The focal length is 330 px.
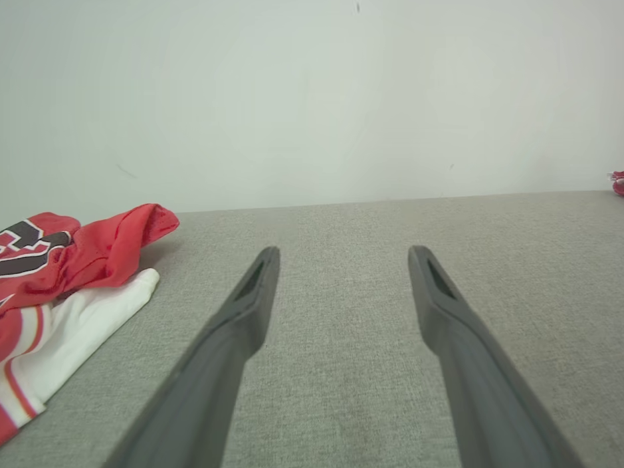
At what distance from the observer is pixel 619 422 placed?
156 millimetres

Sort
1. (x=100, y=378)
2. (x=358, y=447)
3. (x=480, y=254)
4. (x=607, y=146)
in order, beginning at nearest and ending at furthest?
(x=358, y=447)
(x=100, y=378)
(x=480, y=254)
(x=607, y=146)

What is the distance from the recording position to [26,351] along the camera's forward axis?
20.4cm

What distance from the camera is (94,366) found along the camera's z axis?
0.212m

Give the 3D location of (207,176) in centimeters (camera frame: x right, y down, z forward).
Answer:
(-17.4, -9.6, 55.3)

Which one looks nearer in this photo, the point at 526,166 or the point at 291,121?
the point at 291,121

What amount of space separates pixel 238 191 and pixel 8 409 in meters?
0.420

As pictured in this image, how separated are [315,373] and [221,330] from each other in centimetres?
13.5

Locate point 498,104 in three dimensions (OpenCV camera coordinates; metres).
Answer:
(0.312, -0.219, 0.514)

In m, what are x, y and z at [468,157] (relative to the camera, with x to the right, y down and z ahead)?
(0.279, -0.137, 0.556)

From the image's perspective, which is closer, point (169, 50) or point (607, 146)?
point (169, 50)

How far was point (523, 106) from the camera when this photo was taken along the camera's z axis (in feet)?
1.694

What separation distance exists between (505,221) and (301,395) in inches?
11.32

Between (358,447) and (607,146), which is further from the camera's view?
(607,146)

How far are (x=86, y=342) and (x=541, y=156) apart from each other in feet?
2.282

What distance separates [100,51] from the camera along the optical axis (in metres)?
0.468

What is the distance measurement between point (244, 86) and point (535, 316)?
0.471 m

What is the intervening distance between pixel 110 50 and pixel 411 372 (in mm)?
562

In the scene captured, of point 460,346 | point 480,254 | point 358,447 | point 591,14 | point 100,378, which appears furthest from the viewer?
point 591,14

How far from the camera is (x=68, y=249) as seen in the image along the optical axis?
250 millimetres

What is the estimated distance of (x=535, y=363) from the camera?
186 mm

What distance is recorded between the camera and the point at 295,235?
335mm

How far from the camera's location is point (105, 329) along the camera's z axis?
0.762 feet
